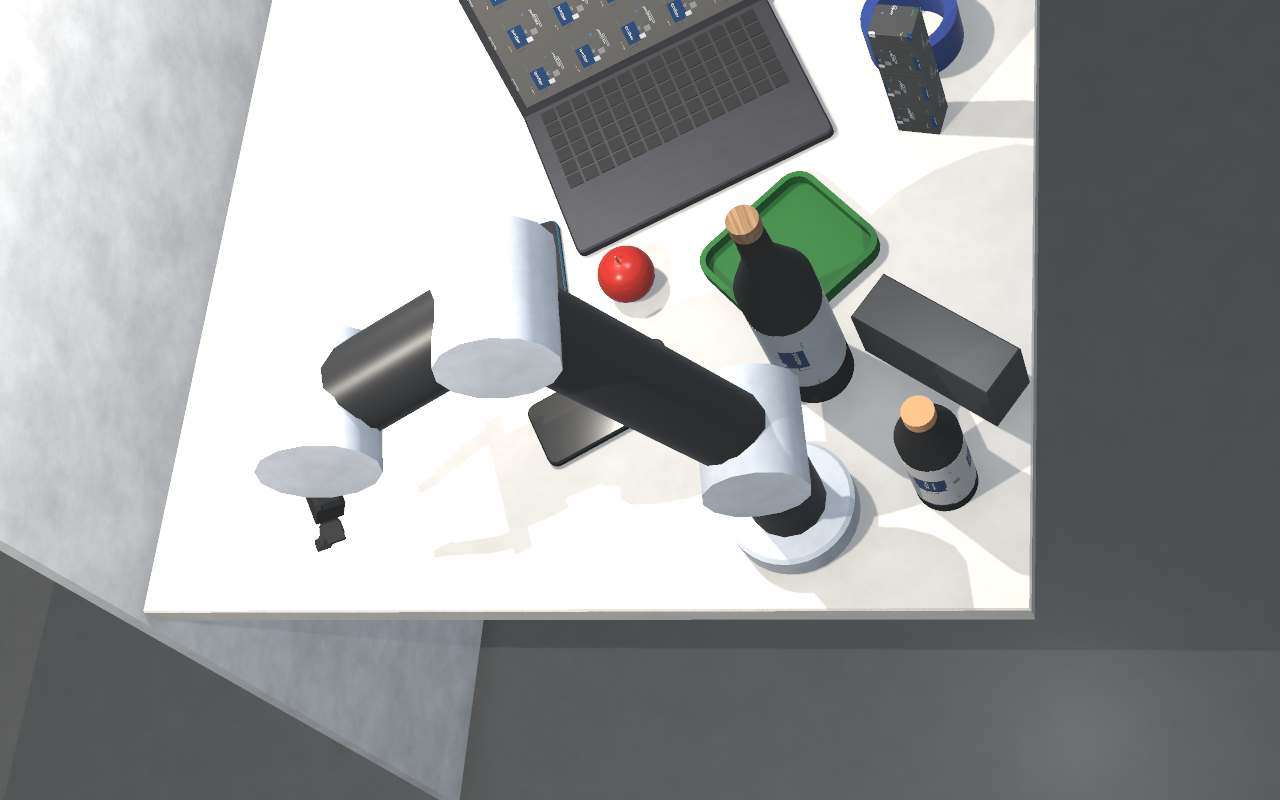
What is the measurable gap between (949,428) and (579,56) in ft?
2.194

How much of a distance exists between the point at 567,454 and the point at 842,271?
33.6 centimetres

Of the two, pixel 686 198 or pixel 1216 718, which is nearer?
pixel 686 198

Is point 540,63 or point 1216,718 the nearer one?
point 540,63

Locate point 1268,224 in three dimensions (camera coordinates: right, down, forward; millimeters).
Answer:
(928, -259, 2713)

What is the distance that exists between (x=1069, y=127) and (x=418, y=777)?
1.406 metres

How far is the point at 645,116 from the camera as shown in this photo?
6.609 feet

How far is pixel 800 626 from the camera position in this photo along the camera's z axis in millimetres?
2673

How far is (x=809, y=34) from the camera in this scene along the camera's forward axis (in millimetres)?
2010

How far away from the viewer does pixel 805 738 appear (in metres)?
2.602

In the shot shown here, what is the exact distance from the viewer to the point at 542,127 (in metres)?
2.052

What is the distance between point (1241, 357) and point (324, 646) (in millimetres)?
1355

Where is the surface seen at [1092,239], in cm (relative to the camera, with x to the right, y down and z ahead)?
(68.7, -24.4, 278.9)

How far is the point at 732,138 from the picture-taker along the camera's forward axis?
6.460 ft

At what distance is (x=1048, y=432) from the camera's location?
268.2 cm

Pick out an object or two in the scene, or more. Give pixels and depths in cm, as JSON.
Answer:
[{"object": "bottle", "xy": [788, 309], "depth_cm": 165.5}, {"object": "box", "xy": [908, 68], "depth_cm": 180.8}]

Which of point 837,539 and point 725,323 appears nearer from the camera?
point 837,539

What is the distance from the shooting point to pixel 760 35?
201.3 centimetres
